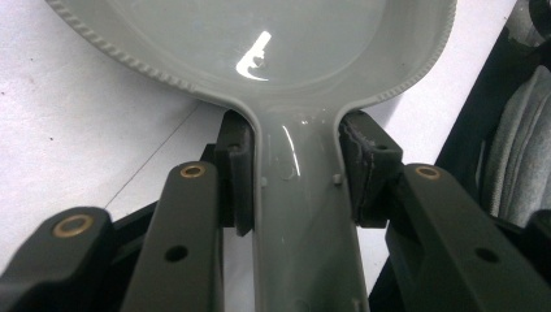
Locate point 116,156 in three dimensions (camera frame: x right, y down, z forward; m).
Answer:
(-0.059, 0.000, 0.103)

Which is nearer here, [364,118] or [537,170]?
[364,118]

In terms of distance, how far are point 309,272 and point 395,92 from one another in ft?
0.23

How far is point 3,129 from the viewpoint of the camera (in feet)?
0.31

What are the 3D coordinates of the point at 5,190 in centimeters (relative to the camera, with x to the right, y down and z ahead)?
(-8.8, 1.1, 9.2)

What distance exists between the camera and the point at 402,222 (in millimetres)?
74

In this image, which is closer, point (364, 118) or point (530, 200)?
point (364, 118)

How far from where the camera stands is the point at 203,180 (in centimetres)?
7.3

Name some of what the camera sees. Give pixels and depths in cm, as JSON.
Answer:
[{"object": "pan handle", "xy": [302, 215], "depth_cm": 8.3}]

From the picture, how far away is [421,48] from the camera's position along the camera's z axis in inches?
4.55

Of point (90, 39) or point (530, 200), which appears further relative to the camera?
point (530, 200)

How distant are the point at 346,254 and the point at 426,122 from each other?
102 mm

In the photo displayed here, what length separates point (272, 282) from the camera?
77 mm

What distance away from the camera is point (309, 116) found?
9.5cm

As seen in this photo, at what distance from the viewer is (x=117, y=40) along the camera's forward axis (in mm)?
86

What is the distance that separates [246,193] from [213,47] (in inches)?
2.47

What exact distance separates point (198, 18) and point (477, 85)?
0.578 ft

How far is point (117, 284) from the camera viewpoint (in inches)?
2.41
